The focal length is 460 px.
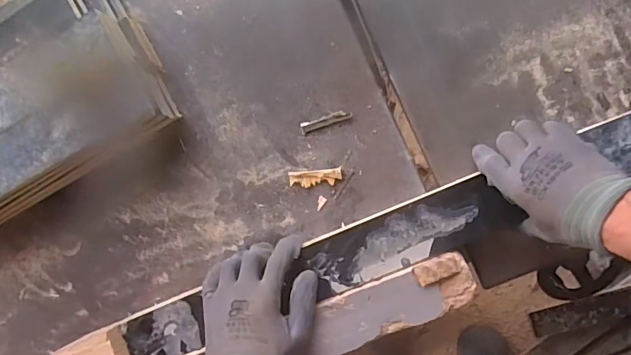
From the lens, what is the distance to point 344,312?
0.492 metres

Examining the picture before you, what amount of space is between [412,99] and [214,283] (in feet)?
1.012

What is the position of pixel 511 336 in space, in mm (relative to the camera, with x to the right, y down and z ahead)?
(530, 432, 1249)

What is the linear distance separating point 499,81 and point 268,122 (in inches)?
10.71

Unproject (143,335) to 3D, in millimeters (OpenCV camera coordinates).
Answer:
(-204, 188, 547)

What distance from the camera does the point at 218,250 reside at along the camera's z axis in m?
0.573

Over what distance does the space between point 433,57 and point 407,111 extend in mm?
69

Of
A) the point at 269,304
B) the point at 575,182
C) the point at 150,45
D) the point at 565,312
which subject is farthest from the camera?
the point at 565,312

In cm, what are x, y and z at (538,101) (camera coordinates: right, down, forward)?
(25.0, -8.5, 51.6)

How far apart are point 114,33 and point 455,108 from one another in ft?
1.324

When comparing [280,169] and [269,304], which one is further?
[280,169]

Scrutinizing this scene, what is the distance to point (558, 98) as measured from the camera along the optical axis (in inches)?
20.14

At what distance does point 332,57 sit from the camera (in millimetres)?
544

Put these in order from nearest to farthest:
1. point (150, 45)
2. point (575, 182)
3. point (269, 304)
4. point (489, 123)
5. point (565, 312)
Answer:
point (575, 182) < point (269, 304) < point (489, 123) < point (150, 45) < point (565, 312)

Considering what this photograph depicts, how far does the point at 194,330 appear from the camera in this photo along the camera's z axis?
1.755 feet

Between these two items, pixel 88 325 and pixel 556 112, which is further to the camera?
pixel 88 325

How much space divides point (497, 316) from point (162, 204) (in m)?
1.024

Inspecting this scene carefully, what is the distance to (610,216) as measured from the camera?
0.379 m

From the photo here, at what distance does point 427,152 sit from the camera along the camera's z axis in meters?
0.540

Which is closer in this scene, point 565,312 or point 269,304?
point 269,304

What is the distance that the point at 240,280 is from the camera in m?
0.492

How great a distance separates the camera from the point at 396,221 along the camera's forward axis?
499 mm

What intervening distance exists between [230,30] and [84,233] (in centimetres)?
32.5
